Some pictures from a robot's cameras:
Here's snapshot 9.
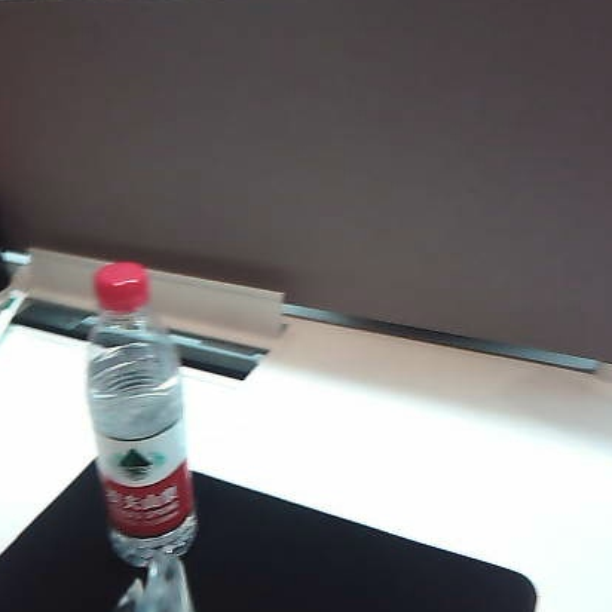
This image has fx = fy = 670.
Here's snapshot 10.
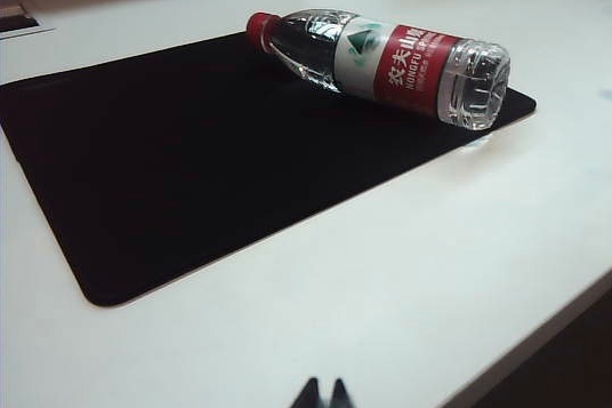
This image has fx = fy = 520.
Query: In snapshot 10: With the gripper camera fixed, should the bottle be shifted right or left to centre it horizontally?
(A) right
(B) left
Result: B
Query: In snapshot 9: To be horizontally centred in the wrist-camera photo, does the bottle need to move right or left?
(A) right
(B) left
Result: A
